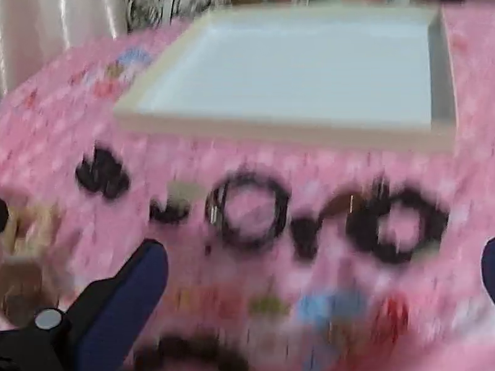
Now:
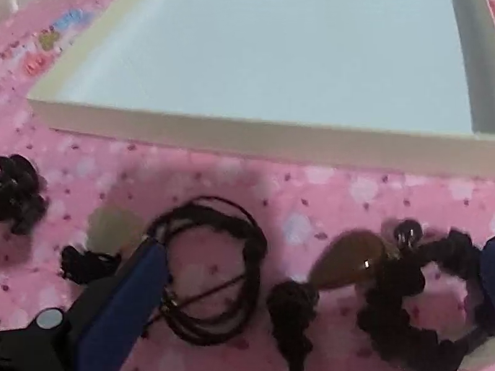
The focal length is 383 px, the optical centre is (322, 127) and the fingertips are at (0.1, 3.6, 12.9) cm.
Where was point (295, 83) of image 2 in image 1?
[310, 101]
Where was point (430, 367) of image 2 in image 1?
[392, 259]
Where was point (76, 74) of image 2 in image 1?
[148, 94]
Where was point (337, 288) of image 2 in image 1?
[334, 219]
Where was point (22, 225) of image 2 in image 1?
[109, 195]
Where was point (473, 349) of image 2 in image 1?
[420, 249]
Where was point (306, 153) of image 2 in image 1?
[317, 141]
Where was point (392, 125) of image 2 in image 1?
[376, 126]
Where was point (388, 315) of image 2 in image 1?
[366, 232]
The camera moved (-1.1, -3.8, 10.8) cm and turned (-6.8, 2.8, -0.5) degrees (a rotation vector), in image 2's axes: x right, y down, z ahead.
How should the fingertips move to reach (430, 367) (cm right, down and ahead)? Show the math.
Same point in image 1: (392, 259)
Lens distortion: too large to triangulate
Depth by eye ~ 12.1 cm
Right of the camera ~ 4.1 cm
Down from the camera ~ 9.2 cm
Offset = (right, down, depth) - fingertips = (4.1, 9.2, 12.1) - (0.1, 3.6, 12.9) = (4.0, 5.6, -0.8) cm
Between the fingers? no
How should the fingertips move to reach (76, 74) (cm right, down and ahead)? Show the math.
Same point in image 1: (148, 94)
Lens distortion: too large to triangulate
Depth by eye ~ 27.2 cm
Right of the camera ~ -20.7 cm
Down from the camera ~ -4.5 cm
Offset = (right, down, depth) - fingertips = (-20.7, -4.5, 27.2) - (0.1, 3.6, 12.9) = (-20.8, -8.1, 14.3) cm
Between the fingers? no
